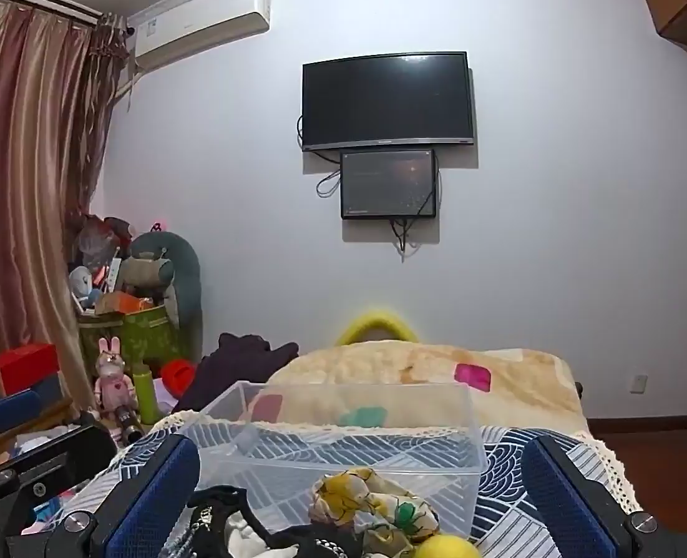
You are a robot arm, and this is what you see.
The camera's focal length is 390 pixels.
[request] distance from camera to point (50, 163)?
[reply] It's about 1501 mm away.
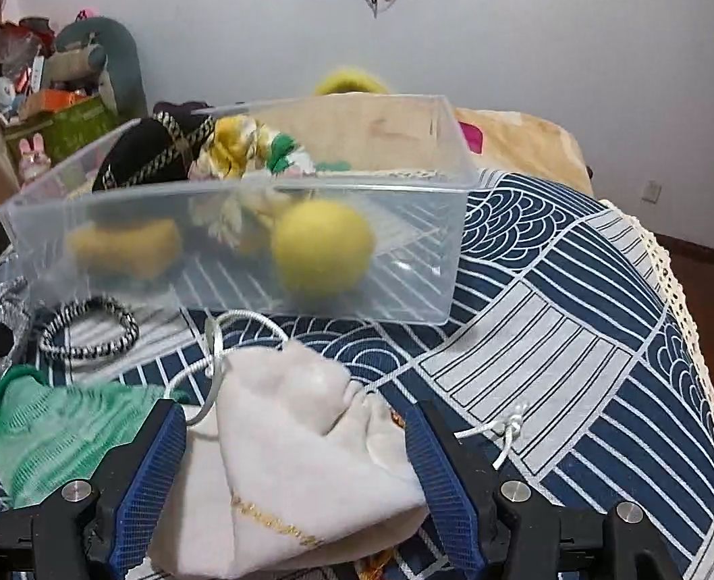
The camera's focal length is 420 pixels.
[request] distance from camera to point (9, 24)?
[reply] It's about 1107 mm away.
